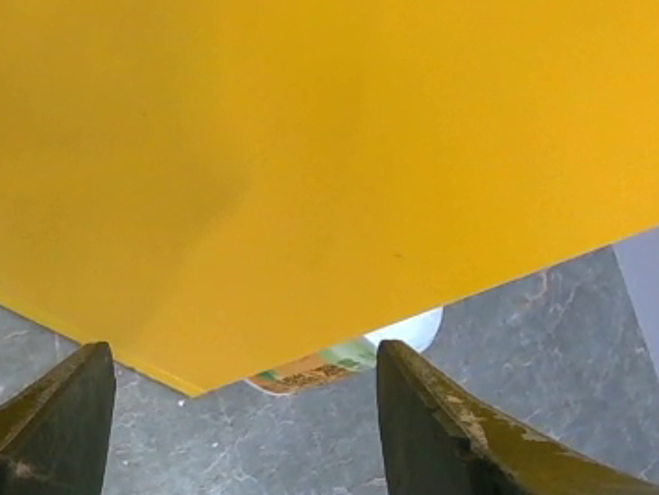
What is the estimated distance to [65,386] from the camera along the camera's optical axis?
0.109 m

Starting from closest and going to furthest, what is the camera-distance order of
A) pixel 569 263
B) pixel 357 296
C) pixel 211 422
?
pixel 357 296 → pixel 211 422 → pixel 569 263

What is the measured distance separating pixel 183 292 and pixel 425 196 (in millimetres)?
99

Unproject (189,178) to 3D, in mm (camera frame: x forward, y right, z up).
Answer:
(204, -40, 20)

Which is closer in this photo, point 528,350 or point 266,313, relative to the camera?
point 266,313

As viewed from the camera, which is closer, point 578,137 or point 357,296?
point 578,137

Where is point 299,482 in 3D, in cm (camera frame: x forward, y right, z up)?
(36.3, -1.5, -11.9)

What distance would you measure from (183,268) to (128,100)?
7.5 cm

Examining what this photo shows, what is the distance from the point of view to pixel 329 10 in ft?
0.508

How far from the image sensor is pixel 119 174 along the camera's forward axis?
20.5cm

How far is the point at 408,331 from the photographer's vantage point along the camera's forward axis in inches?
12.88

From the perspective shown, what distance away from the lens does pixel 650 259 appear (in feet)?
2.666

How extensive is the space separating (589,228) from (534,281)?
1.445 feet

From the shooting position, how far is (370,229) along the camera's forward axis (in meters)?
0.215

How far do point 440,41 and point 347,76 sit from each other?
0.022 metres

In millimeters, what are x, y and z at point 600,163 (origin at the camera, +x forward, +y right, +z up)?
(185, 66, 20)

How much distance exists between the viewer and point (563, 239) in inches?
8.24

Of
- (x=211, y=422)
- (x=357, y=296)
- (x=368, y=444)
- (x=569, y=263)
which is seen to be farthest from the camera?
(x=569, y=263)

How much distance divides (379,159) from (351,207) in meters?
0.021

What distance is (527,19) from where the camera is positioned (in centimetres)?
15.3

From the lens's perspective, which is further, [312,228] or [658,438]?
[658,438]

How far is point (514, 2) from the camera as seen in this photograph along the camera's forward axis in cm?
15.0
